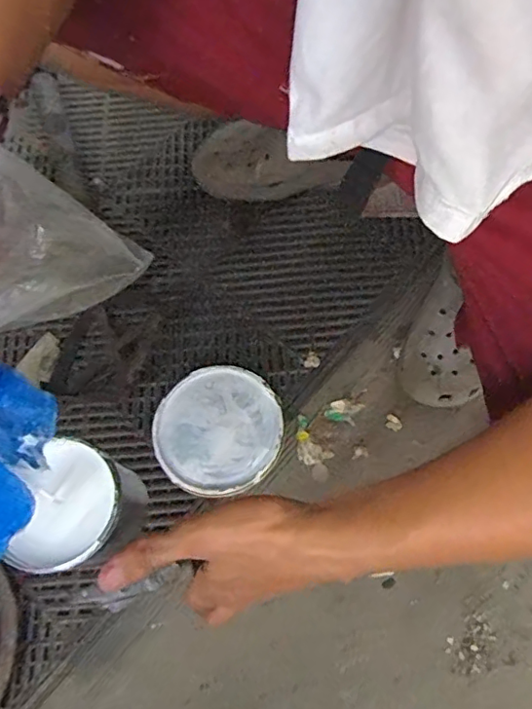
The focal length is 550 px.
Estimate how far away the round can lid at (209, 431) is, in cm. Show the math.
Endpoints: (150, 431), (284, 431)
Physical size ≈ 15.9 cm
Apparent size = 284 − 150 = 134 px
Depth = focal length × physical size ÷ apparent size = 550 × 15.9 ÷ 134 = 65.3 cm
